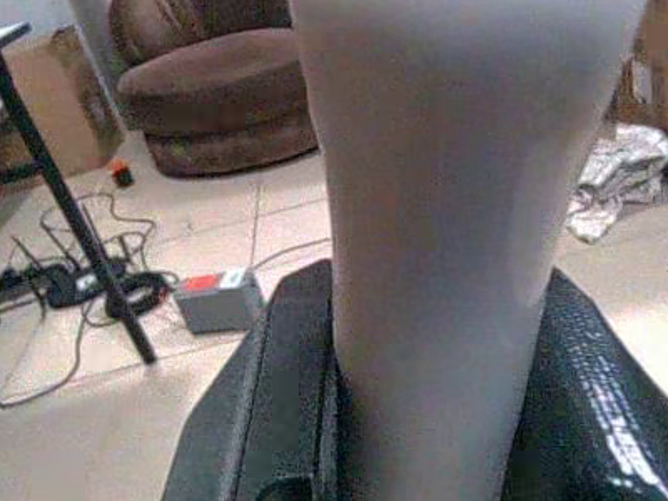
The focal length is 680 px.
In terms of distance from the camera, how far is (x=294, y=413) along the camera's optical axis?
0.208 ft

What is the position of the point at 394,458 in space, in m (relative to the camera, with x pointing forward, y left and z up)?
(0.070, -0.006, -0.021)

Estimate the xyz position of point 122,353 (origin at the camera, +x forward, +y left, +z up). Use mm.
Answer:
(1353, 412, -199)

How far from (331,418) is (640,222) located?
1338 mm

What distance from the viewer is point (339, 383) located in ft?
0.231

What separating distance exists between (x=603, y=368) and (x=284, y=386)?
0.101ft

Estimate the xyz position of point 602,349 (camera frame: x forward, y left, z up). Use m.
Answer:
(0.067, -0.027, -0.010)

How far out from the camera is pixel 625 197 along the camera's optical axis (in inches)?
51.94

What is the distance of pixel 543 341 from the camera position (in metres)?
0.070

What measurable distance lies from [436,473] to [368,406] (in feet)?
0.034

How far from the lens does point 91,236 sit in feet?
3.778

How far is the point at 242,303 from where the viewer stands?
4.199 feet

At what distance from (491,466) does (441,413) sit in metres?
0.013

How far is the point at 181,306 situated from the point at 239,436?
128.6 cm

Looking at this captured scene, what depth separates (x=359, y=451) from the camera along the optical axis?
0.238 feet

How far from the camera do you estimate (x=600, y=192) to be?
1.304 meters

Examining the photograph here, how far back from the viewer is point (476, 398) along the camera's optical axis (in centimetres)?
6.4

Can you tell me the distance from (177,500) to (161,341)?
134.0cm
